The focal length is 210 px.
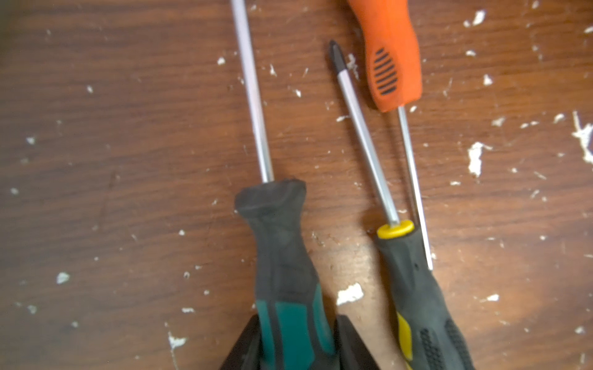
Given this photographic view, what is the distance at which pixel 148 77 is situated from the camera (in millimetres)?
81

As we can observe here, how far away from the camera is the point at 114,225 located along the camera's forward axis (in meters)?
0.086

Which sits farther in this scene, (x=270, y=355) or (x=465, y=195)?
(x=465, y=195)

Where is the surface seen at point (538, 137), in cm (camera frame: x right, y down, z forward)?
(11.2, -2.7, 9.6)

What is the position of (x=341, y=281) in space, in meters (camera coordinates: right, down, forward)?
(0.020, 0.035, 0.096)

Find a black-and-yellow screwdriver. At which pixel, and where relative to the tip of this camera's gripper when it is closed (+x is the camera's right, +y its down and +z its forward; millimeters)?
[420,288], offset (49, -17, -12)

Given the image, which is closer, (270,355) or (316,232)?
(270,355)

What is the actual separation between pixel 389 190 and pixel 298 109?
52 millimetres

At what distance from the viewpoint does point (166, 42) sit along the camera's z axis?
8.0 cm

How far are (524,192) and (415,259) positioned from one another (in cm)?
6.8

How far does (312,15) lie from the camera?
8.3cm

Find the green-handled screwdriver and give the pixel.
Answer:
[277, 243]

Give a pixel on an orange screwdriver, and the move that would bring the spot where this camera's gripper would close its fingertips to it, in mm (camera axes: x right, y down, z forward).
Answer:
[391,57], offset (33, -97, -22)

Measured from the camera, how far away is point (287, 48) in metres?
0.084

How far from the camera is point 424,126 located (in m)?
0.091

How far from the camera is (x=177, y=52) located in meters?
0.081

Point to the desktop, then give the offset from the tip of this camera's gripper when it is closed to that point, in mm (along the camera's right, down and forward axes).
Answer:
(111, 159), offset (-74, -66, -12)

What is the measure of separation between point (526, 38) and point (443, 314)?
0.117 metres

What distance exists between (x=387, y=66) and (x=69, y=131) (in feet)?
0.403

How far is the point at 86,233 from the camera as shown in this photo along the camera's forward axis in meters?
0.086
